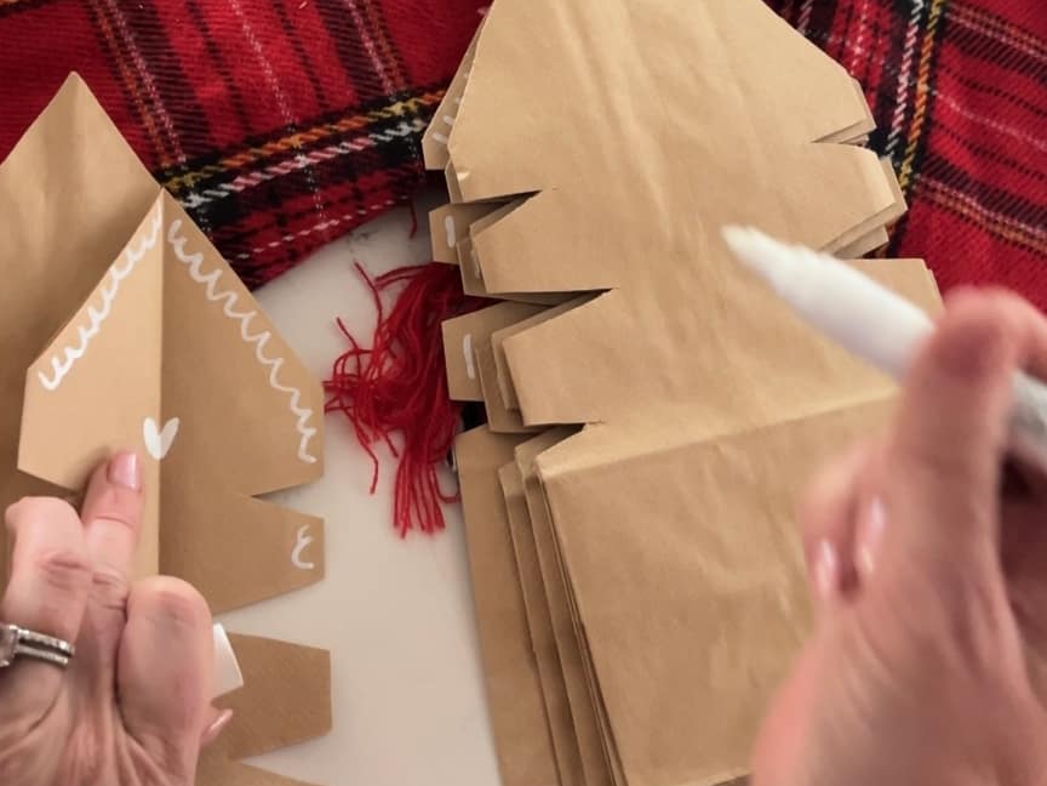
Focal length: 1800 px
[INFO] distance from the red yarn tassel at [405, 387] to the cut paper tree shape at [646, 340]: 2.5 in
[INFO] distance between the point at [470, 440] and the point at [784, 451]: 3.2 in
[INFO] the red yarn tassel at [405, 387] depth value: 18.5 in
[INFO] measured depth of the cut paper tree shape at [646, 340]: 18.3 in
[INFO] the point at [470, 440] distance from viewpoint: 18.4 in
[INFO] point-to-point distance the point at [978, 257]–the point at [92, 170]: 9.7 in
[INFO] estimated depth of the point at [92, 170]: 18.0 in
